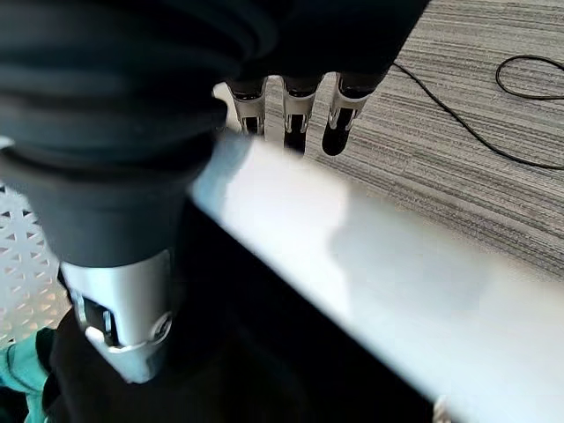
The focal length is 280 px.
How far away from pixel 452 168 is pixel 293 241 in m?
0.59

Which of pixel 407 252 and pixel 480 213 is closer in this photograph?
pixel 407 252

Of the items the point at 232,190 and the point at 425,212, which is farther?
the point at 425,212

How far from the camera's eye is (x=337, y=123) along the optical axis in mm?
164

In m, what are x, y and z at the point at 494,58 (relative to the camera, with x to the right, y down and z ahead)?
(0.457, -0.336, 0.559)

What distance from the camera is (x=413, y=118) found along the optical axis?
0.60m

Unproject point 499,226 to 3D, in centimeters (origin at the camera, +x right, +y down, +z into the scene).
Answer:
(40.1, 0.4, 48.6)

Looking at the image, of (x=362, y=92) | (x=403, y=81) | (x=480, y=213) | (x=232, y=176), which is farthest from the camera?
(x=403, y=81)

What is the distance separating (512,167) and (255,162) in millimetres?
610

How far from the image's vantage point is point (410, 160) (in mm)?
584

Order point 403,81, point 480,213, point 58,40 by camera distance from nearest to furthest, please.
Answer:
point 58,40
point 480,213
point 403,81

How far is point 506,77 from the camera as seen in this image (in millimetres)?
541

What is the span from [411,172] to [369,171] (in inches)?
3.22

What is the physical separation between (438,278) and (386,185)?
0.58 m

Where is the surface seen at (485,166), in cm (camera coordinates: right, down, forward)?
(40.2, -10.7, 51.9)

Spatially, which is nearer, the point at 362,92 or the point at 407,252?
the point at 407,252

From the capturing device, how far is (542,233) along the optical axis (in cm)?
45.7

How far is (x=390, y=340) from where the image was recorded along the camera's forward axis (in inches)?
2.65

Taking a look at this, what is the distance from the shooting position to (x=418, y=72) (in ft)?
2.05

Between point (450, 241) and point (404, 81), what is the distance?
70.9 cm

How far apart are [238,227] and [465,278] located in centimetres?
6.1

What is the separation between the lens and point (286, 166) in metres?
0.08

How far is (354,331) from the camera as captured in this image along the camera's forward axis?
0.07 meters
